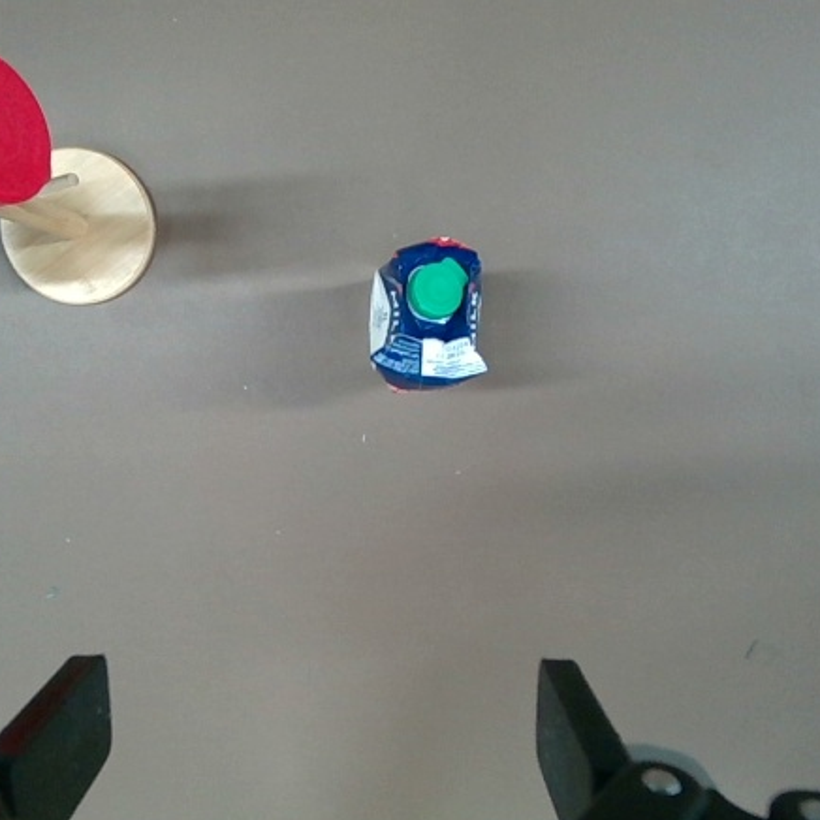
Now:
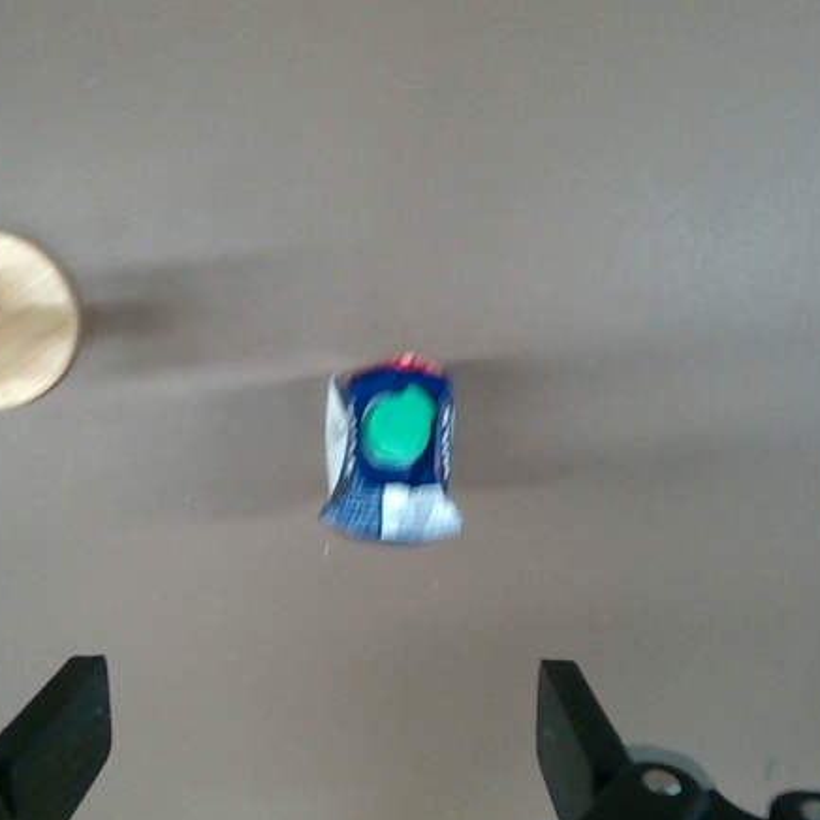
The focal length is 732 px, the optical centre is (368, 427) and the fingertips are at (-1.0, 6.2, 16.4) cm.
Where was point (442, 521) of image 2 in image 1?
[471, 367]
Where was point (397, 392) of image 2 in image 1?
[436, 262]
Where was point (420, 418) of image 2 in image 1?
[454, 283]
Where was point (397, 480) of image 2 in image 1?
[433, 336]
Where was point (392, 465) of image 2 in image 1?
[430, 321]
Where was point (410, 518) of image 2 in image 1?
[444, 365]
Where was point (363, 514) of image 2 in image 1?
[405, 362]
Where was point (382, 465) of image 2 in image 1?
[422, 321]
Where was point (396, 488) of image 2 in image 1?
[432, 343]
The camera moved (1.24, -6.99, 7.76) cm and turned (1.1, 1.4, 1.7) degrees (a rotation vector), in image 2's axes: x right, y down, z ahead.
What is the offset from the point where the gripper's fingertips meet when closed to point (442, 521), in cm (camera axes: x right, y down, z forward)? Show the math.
In image 1: (471, 367)
Lens distortion: small
With the camera's turn undone = (471, 367) rotated by (-1.1, -1.4, -1.7) degrees = (451, 379)
Parallax in y = 379 - 521 = -142 px
Pixels from centre = 379 - 427 = -48 px
Depth = (focal length * move down - pixels from centre * move ahead) / parallax = (732 * (-6.99) - (-48) * 7.76) / (-142) = (-5116.68 - (-372.48)) / (-142) = -4744.2 / (-142) = 33.4 cm
Right of the camera = (x - centre x) * depth / focal length = (442 - 368) * 33.4 / 732 = 3.4 cm
Down from the camera = (y - centre y) * depth / focal length = (521 - 427) * 33.4 / 732 = 4.3 cm
From the fingertips = (right, down, depth) - fingertips = (3.4, 4.3, 33.4) - (-1.0, 6.2, 16.4) = (4.4, -1.9, 17.0) cm
Would the fingertips close on that exact spot? no
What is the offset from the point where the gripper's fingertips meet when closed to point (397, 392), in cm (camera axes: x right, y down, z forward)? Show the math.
In image 1: (436, 262)
Lens distortion: small
With the camera's turn undone = (436, 262) rotated by (-1.1, -1.4, -1.7) degrees = (413, 275)
Parallax in y = 275 - 392 = -117 px
Pixels from centre = 275 - 427 = -152 px
Depth = (focal length * move down - pixels from centre * move ahead) / parallax = (732 * (-6.99) - (-152) * 7.76) / (-117) = (-5116.68 - (-1179.52)) / (-117) = -3937.16 / (-117) = 33.7 cm
Right of the camera = (x - centre x) * depth / focal length = (397 - 368) * 33.7 / 732 = 1.3 cm
Down from the camera = (y - centre y) * depth / focal length = (392 - 427) * 33.7 / 732 = -1.6 cm
From the fingertips = (right, down, depth) - fingertips = (1.3, -1.6, 33.7) - (-1.0, 6.2, 16.4) = (2.3, -7.8, 17.3) cm
Would the fingertips close on that exact spot? no
